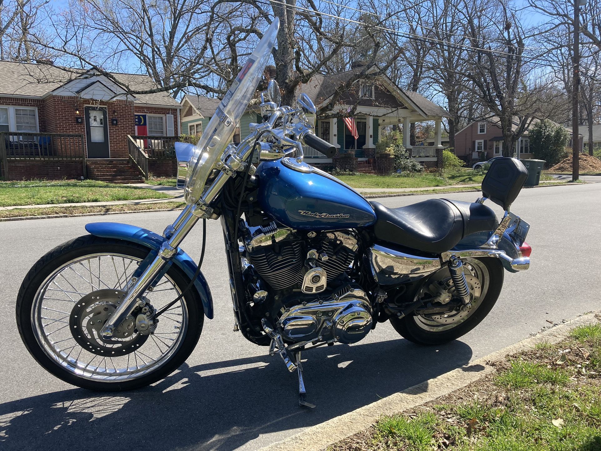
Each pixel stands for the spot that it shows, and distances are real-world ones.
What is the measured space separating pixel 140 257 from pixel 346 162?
24662 millimetres

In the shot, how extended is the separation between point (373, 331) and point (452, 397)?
1.30m

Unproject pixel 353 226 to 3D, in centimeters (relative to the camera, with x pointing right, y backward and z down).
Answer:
(32, -279, 1)

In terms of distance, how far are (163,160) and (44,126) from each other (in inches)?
253

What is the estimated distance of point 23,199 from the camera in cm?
1116

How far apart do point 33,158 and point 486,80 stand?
2755cm

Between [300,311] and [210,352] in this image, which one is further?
[210,352]

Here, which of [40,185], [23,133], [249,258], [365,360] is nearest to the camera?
[249,258]

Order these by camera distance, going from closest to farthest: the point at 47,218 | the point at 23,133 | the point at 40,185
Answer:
1. the point at 47,218
2. the point at 40,185
3. the point at 23,133

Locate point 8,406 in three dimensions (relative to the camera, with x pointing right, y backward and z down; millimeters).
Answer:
(-1728, -2727, 1069)

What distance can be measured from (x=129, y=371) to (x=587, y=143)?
248 ft

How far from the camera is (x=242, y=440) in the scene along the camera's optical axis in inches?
97.3

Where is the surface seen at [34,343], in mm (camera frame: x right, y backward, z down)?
(-1575, -2725, 698)

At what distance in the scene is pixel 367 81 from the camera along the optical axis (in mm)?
20016

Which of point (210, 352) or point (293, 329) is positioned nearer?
point (293, 329)

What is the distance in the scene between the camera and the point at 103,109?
74.9 ft

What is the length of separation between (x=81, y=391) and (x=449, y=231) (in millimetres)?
2610

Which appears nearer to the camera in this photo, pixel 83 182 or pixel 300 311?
pixel 300 311

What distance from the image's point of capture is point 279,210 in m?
2.61

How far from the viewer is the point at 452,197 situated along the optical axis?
15125 mm

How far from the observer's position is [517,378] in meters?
2.85

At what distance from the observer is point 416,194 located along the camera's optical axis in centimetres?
1589

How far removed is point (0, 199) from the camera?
11.1m
